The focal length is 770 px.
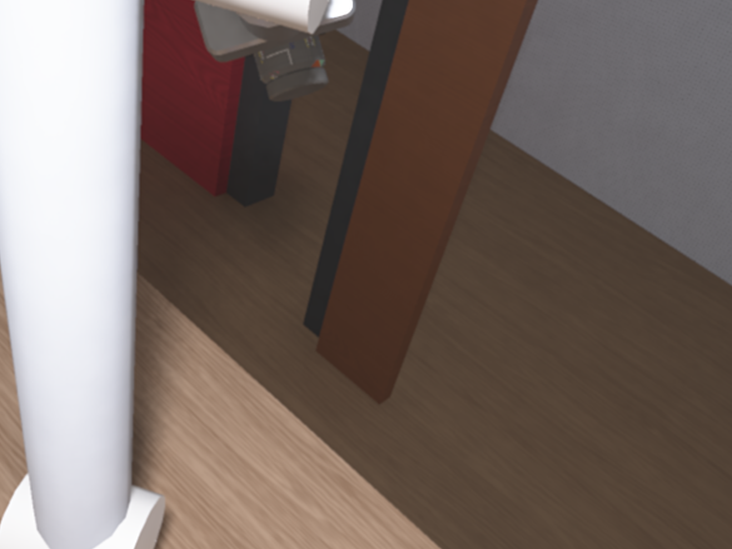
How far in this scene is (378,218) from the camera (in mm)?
1795

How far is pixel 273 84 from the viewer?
0.699m

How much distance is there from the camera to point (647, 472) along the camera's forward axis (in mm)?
2083

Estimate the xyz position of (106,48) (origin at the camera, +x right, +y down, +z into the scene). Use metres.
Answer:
(-0.094, -0.082, 0.276)

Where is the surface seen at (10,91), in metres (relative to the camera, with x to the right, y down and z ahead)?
(-0.130, -0.067, 0.277)

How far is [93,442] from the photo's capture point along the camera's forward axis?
1.400ft

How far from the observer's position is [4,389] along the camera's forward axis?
2.528 feet

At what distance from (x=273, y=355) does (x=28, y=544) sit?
5.201ft

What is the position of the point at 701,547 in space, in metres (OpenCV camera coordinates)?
(0.820, 0.667, 1.932)

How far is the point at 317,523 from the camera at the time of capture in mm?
739

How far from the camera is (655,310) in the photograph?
2663mm

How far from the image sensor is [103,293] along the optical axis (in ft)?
1.167

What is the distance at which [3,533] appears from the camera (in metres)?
0.505
